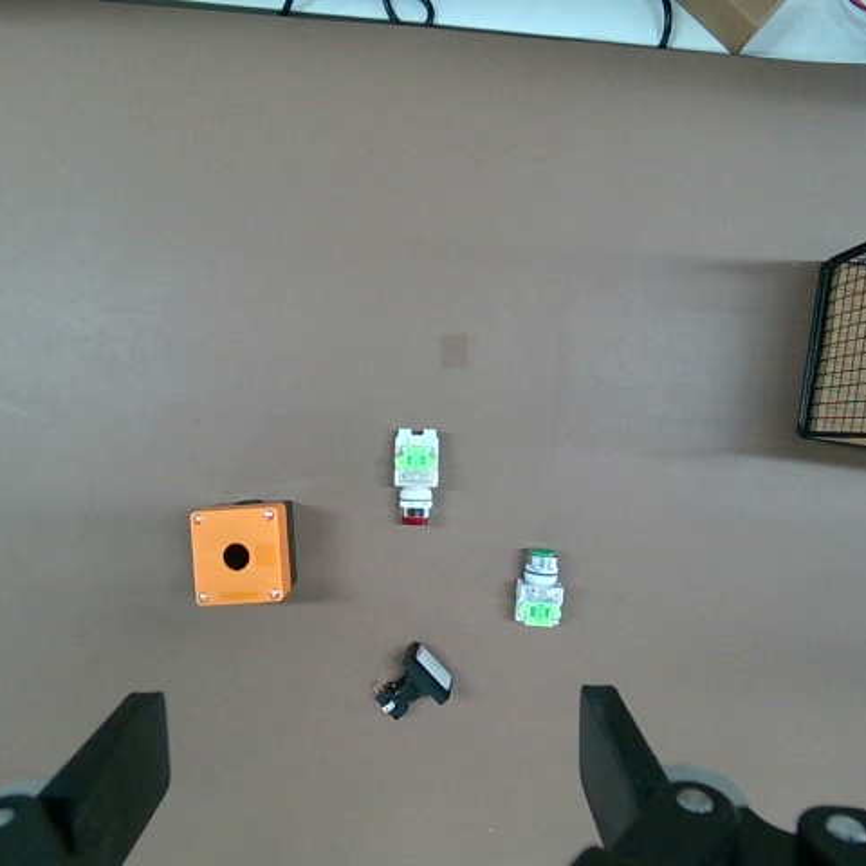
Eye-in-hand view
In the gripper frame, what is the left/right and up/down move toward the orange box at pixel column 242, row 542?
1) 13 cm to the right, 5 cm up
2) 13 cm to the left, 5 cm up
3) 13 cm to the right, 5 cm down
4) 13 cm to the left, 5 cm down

4)

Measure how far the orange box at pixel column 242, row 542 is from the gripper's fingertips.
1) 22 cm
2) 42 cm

2)

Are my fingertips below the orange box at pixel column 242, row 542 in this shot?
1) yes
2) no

1)

